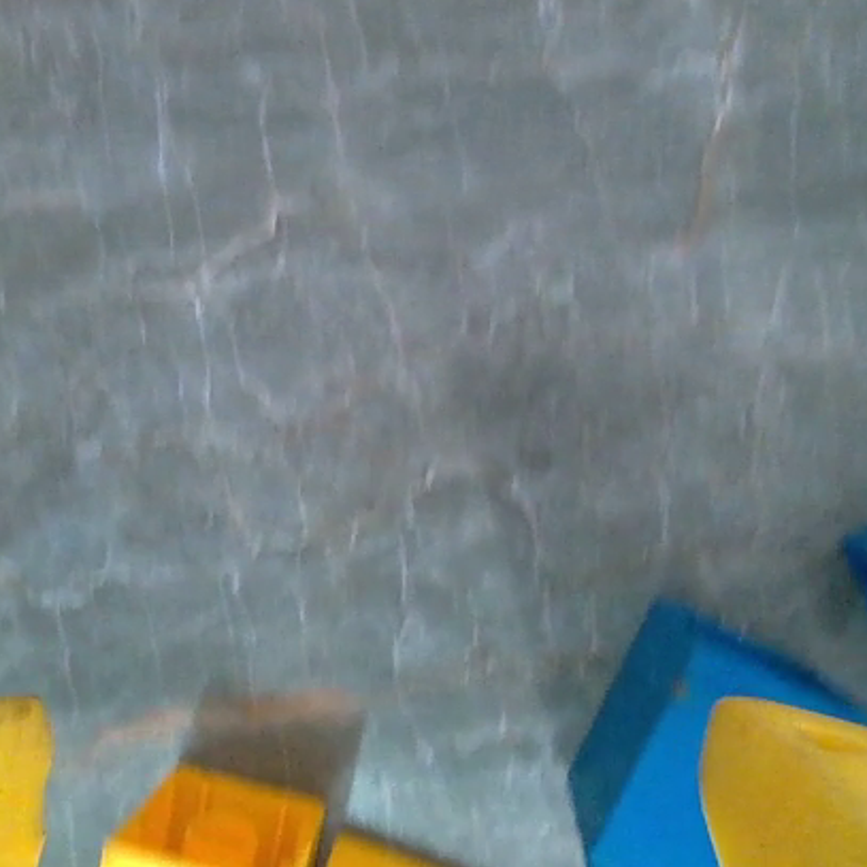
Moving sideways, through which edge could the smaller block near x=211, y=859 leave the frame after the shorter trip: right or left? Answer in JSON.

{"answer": "left"}

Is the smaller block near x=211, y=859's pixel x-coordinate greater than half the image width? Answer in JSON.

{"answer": "no"}

